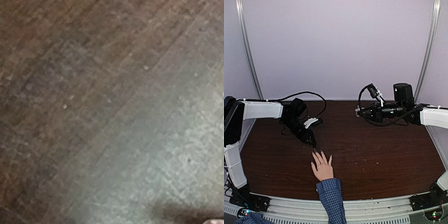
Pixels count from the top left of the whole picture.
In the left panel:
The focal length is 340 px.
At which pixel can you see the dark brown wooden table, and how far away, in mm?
(5, 85), 126 mm

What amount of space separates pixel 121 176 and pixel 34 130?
0.133 feet

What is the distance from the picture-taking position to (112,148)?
140mm

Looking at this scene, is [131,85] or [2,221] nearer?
[2,221]

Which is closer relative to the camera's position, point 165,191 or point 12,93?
point 12,93

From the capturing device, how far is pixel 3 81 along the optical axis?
12.5 centimetres

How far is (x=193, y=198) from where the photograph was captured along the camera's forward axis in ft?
0.500

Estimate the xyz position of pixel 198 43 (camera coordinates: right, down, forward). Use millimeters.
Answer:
(40, -33, 156)

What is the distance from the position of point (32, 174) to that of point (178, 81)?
7.5cm

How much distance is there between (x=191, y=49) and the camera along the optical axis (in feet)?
0.508

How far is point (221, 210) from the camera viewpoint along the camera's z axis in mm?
158

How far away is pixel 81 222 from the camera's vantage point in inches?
5.26

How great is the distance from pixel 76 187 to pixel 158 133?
0.138 ft

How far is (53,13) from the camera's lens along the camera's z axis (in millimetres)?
133

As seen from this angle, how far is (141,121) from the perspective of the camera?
0.474 feet

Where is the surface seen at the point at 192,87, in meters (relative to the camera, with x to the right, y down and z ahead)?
(0.037, -0.011, 0.154)
